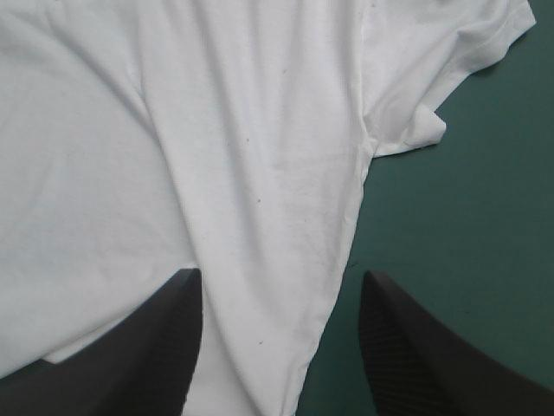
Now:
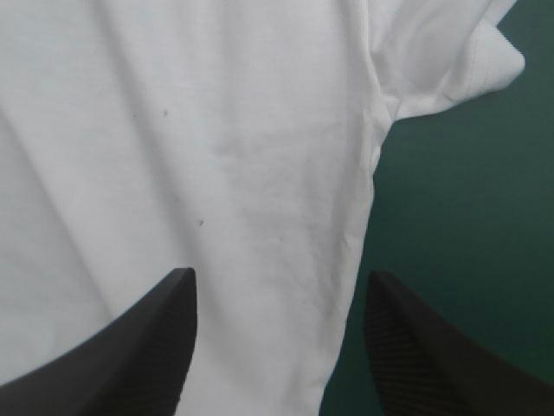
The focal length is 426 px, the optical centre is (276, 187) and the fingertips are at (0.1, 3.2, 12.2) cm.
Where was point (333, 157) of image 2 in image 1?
[340, 172]
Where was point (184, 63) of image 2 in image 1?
[261, 117]
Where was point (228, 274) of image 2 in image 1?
[271, 235]
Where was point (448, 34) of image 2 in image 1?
[404, 107]
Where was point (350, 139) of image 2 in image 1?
[350, 162]
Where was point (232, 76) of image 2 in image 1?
[286, 127]
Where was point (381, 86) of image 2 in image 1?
[368, 132]
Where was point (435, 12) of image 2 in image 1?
[397, 97]
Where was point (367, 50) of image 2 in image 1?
[361, 115]
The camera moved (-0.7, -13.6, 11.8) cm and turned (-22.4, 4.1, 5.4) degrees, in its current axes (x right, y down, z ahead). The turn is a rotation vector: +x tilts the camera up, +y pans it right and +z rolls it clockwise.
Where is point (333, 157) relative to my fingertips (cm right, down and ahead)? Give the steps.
In image 1: (340, 172)
Lens distortion: small
Without the rotation = (340, 172) rotated by (22.4, -4.1, -5.4) degrees = (303, -11)
Disparity in y = -11 - 157 = -168 px
Pixels from centre = -11 - 187 = -198 px
Depth = (focal length · move down - pixels from centre · move ahead) / disparity = (426 · (-13.6) - (-198) · 11.8) / (-168) = (-5793.6 - (-2336.4)) / (-168) = -3457.2 / (-168) = 20.6 cm
Right of the camera = (x - centre x) · depth / focal length = (333 - 276) · 20.6 / 426 = 2.8 cm
Down from the camera = (y - centre y) · depth / focal length = (157 - 187) · 20.6 / 426 = -1.5 cm
Offset = (right, down, depth) - fingertips = (2.8, -1.5, 20.6) - (0.1, 3.2, 12.2) = (2.7, -4.7, 8.4) cm
Is that point where the fingertips would close? no
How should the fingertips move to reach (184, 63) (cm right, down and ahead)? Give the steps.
In image 1: (261, 117)
Lens distortion: small
Without the rotation = (261, 117) rotated by (22.4, -4.1, -5.4) degrees = (209, -74)
Disparity in y = -74 - 63 = -137 px
Pixels from centre = -74 - 187 = -261 px
Depth = (focal length · move down - pixels from centre · move ahead) / disparity = (426 · (-13.6) - (-261) · 11.8) / (-137) = (-5793.6 - (-3079.8)) / (-137) = -2713.8 / (-137) = 19.8 cm
Right of the camera = (x - centre x) · depth / focal length = (184 - 276) · 19.8 / 426 = -4.3 cm
Down from the camera = (y - centre y) · depth / focal length = (63 - 187) · 19.8 / 426 = -5.8 cm
Offset = (right, down, depth) - fingertips = (-4.3, -5.8, 19.8) - (0.1, 3.2, 12.2) = (-4.4, -9.0, 7.6) cm
Is that point where the fingertips would close? no
